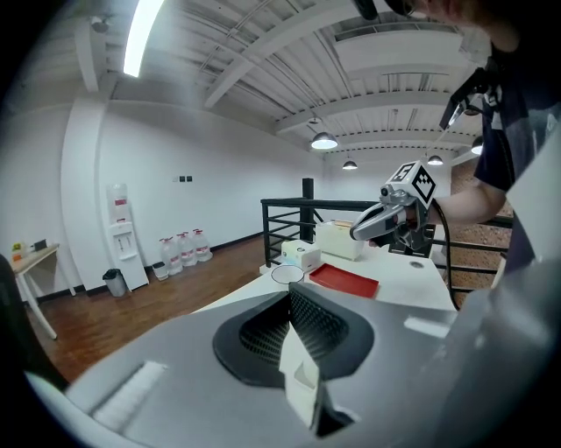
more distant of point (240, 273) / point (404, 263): Point (240, 273).
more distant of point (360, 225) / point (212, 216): Point (212, 216).
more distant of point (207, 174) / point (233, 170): Point (233, 170).
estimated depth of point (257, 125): 2.50 m.
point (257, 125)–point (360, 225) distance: 3.19 m.
